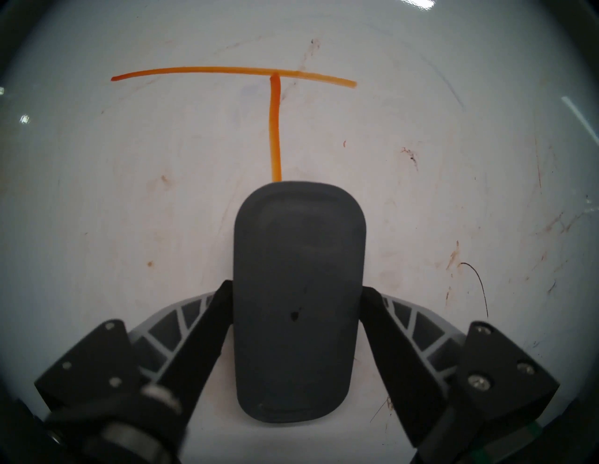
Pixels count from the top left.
Estimate depth: pixel (483, 137). Give it in centimetres.
=> roughly 13 cm
Calculate the distance from pixel (410, 114) to the dark grey oblong eraser located at (297, 301). Give it in centimetres.
=> roughly 12 cm
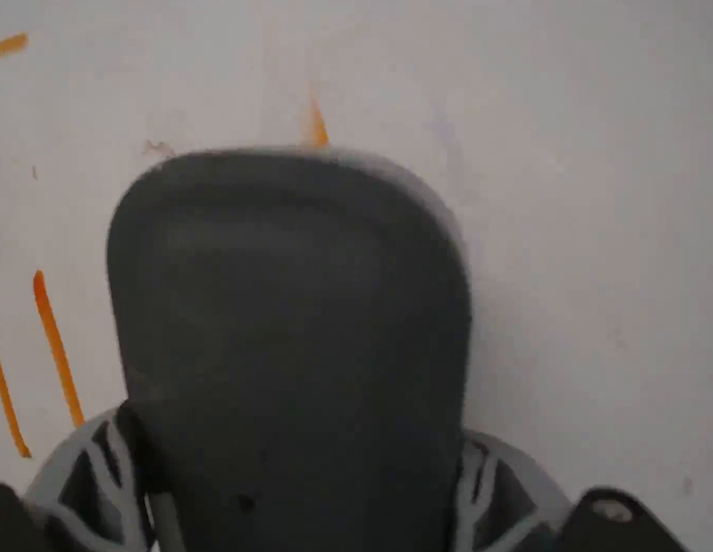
Estimate depth: the eraser located at (287, 305). Give it in centimetres.
=> roughly 7 cm
Calculate the distance from the eraser located at (287, 305) to pixel (184, 12). Give it in centimetres.
=> roughly 7 cm
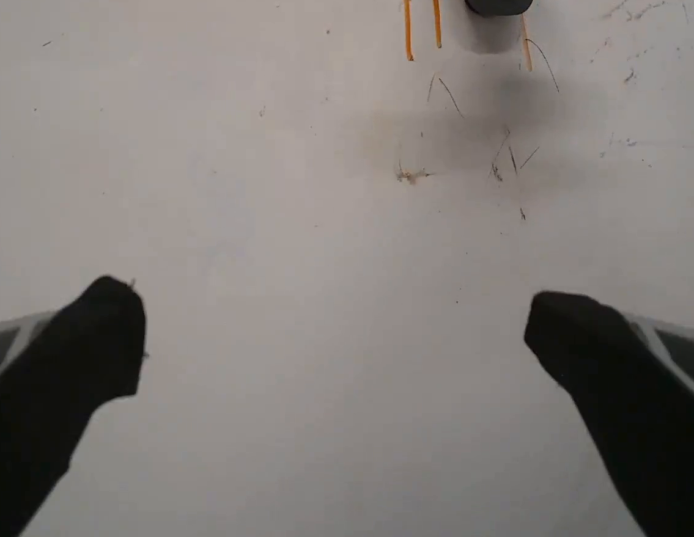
Estimate depth: the whiteboard located at (239, 220). Give it in centimetres.
=> roughly 36 cm
Calculate the distance from pixel (199, 267) to the whiteboard located at (239, 220). Give it in centimetres.
=> roughly 4 cm
